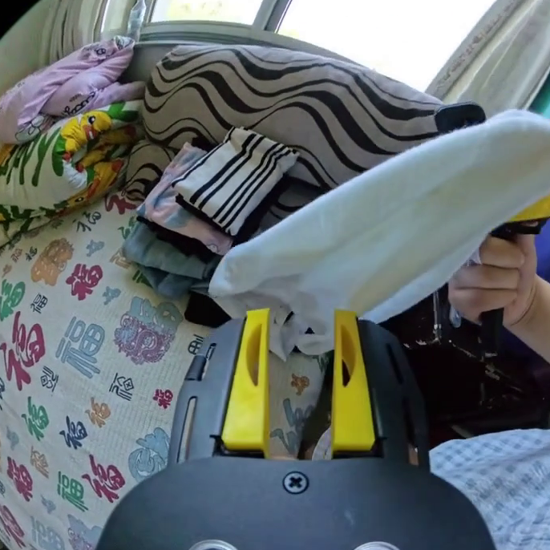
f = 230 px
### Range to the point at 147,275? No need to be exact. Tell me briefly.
From the viewpoint of this photo, the point at 147,275 is 53cm away.

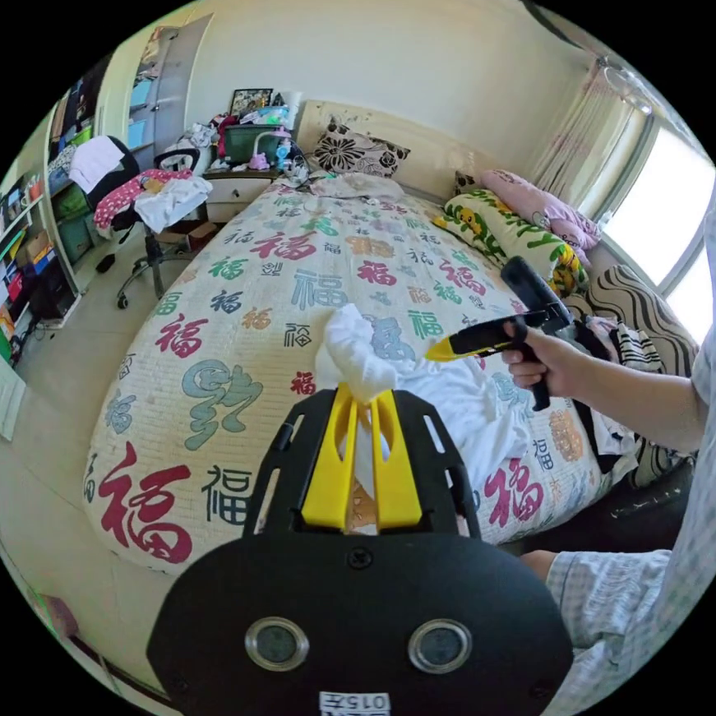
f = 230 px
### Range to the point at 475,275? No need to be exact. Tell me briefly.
From the viewpoint of this photo, the point at 475,275 is 99cm away.

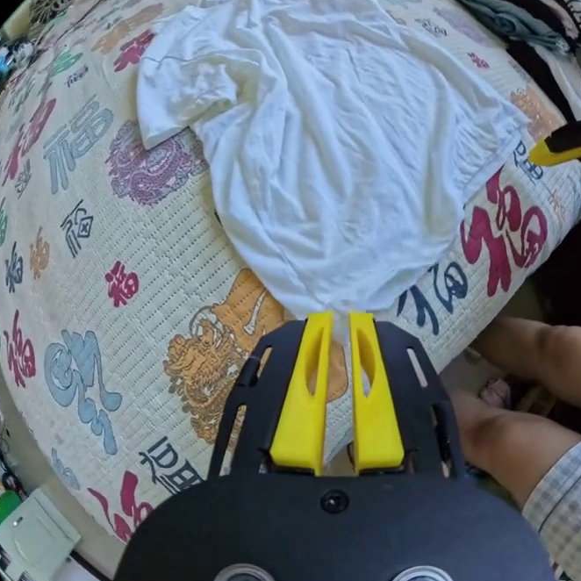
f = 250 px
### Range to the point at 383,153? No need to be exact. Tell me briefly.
From the viewpoint of this photo, the point at 383,153 is 26cm away.

